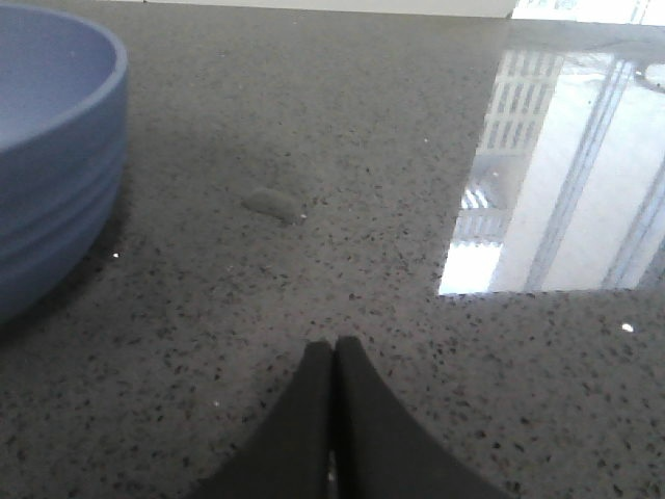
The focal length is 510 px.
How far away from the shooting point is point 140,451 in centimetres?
13.2

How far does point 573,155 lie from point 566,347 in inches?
6.14

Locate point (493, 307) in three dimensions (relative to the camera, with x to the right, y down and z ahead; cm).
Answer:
(5.7, 2.5, 18.5)

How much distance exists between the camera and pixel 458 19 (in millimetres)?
521

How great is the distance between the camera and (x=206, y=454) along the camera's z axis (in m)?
0.132

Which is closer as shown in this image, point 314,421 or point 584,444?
point 314,421

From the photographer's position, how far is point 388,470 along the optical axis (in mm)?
66

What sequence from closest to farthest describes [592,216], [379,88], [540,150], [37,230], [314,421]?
[314,421] → [37,230] → [592,216] → [540,150] → [379,88]

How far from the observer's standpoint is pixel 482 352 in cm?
16.7

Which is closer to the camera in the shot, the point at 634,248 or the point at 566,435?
the point at 566,435

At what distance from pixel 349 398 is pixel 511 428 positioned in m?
0.080

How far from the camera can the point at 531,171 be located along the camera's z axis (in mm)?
272

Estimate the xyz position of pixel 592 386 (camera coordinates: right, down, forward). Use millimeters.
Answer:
(80, 46, 160)

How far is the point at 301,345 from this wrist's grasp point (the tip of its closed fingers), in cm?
4.8

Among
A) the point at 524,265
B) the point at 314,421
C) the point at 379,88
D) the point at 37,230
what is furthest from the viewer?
the point at 379,88

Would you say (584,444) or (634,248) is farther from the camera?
(634,248)

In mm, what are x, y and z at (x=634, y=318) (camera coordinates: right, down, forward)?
(108, 29, 186)

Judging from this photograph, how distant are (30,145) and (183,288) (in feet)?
0.273

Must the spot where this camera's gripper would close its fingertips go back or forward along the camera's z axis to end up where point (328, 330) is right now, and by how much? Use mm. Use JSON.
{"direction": "forward", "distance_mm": 53}

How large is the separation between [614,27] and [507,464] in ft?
1.812

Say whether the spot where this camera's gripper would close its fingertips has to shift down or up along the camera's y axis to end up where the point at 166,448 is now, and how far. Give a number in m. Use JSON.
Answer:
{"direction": "down", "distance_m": 0.023}

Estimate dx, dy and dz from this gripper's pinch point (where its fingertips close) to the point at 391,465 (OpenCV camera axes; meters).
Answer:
(0.007, -0.002, -0.050)

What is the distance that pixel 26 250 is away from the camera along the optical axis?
12.3 centimetres

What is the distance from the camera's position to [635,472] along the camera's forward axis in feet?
0.451

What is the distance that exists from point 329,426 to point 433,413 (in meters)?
0.071

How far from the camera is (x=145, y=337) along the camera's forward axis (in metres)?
0.161

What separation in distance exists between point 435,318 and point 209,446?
0.085 metres
